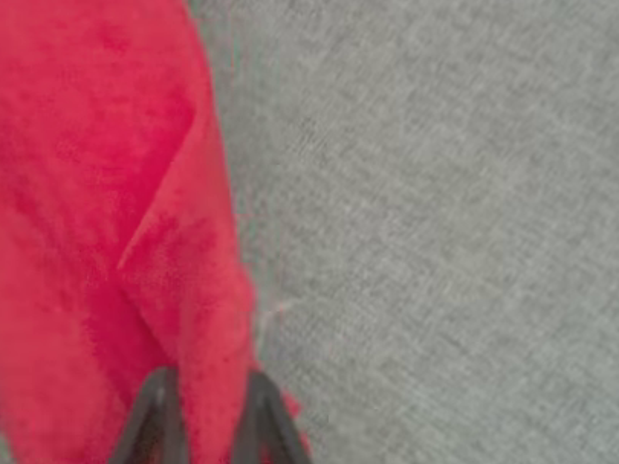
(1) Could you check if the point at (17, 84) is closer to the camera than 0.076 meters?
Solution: no
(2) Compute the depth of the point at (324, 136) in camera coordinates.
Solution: 17.3 centimeters
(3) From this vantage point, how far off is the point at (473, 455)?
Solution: 15.5 centimeters
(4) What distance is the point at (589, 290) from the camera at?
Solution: 16.4 centimeters
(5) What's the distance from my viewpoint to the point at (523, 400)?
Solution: 15.8 centimeters
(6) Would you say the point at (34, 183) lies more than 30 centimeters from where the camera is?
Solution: no
